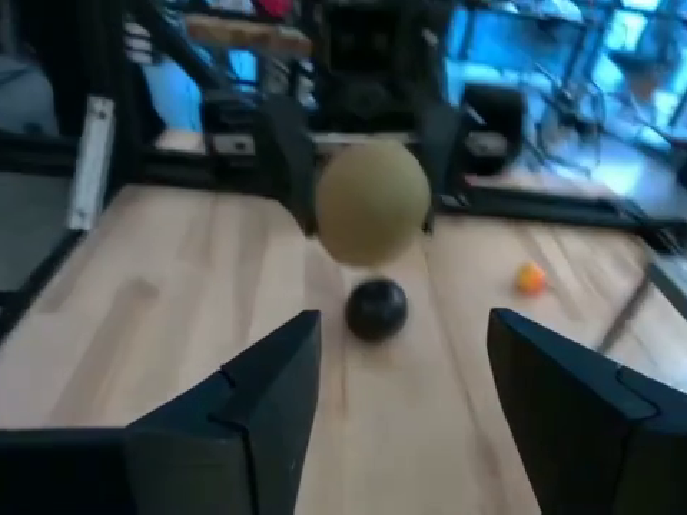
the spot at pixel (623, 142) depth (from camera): 3.691 meters
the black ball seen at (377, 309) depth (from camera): 0.407 meters
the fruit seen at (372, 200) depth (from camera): 0.187 meters
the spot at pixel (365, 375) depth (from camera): 0.395 meters
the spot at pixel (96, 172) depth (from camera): 0.532 meters
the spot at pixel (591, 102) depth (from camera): 3.282 meters
